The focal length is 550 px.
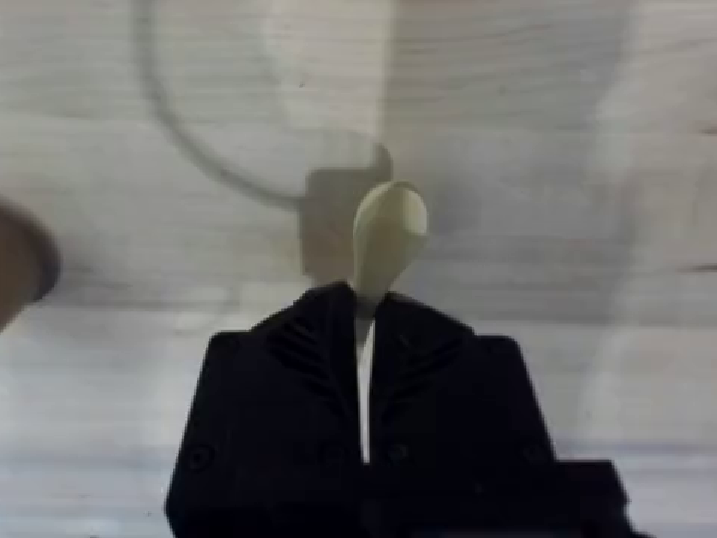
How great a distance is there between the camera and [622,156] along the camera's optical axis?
21.0cm

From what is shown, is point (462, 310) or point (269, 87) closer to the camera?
point (269, 87)

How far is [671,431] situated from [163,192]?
281mm

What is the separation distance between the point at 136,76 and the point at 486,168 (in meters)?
0.13

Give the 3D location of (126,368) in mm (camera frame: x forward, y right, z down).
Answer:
(273, -116, 50)

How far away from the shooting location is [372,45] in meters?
0.19

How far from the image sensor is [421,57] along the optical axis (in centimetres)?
19.0

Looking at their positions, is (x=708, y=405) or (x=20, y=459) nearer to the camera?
(x=708, y=405)

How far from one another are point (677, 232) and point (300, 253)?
158 millimetres

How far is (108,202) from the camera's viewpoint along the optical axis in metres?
0.22

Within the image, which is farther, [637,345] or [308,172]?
[637,345]

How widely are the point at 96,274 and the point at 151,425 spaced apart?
3.81 inches

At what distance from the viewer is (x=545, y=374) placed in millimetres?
272

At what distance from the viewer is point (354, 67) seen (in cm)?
19.1

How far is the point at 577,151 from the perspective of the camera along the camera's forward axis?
20.9cm

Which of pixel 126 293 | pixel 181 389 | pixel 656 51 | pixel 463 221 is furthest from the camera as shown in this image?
pixel 181 389

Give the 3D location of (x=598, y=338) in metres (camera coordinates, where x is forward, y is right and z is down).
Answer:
(0.259, 0.113, 0.033)

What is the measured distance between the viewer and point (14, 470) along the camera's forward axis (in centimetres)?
31.5

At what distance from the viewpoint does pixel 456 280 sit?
0.24 m

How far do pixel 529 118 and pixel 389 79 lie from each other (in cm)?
5.4

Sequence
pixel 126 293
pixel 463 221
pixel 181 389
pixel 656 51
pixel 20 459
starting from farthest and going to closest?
pixel 20 459, pixel 181 389, pixel 126 293, pixel 463 221, pixel 656 51

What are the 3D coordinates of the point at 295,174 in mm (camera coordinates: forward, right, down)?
(215, -25, -38)

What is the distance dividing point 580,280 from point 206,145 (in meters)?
0.17
